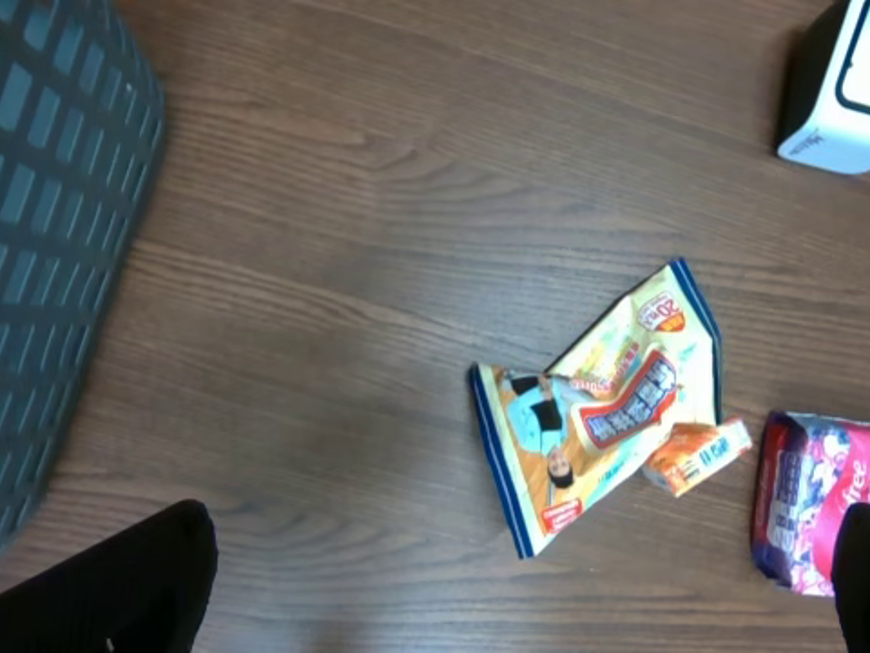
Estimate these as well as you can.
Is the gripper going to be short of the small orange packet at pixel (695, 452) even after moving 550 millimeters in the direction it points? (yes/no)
No.

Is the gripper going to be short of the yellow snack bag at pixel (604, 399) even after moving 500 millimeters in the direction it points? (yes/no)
No.

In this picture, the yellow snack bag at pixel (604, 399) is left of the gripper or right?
Right.

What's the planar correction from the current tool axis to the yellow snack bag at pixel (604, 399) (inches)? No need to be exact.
Right 3 inches; down 7 inches.

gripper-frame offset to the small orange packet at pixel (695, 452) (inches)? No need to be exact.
Right 5 inches; down 8 inches; forward 11 inches.

